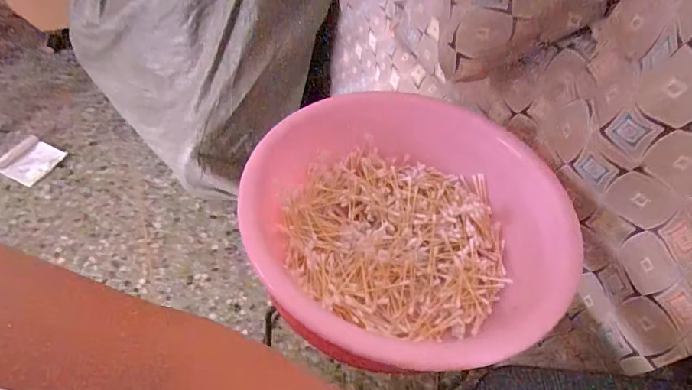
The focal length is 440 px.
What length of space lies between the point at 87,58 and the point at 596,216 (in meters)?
1.177

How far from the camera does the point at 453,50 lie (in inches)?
22.56

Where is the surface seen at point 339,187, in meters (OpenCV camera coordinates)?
(-0.008, -0.009, 0.556)

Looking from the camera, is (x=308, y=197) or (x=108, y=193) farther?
(x=108, y=193)

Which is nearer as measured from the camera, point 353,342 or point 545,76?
point 353,342

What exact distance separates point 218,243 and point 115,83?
491 mm

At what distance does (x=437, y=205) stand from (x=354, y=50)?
1.954 feet

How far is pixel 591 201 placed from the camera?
496 mm

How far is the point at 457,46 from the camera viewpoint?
22.03 inches

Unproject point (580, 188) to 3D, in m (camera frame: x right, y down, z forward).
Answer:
(0.260, -0.007, 0.495)

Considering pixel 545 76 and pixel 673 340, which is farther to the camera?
pixel 545 76

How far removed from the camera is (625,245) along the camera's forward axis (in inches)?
19.26

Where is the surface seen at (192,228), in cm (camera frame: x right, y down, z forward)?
(-36.1, 7.8, 102.5)

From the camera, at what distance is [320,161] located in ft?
1.809

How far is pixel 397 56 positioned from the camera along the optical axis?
35.85 inches

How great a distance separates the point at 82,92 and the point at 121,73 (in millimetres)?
250

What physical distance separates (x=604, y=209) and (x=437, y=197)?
17.9 cm

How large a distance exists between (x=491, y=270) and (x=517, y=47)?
0.872 feet

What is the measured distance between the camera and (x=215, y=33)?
0.901 metres

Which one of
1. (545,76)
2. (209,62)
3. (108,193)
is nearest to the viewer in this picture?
(545,76)

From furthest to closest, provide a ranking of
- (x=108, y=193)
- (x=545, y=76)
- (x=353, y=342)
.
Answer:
(x=108, y=193), (x=545, y=76), (x=353, y=342)

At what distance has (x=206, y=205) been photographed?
1.078m

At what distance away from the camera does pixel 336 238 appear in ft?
1.665
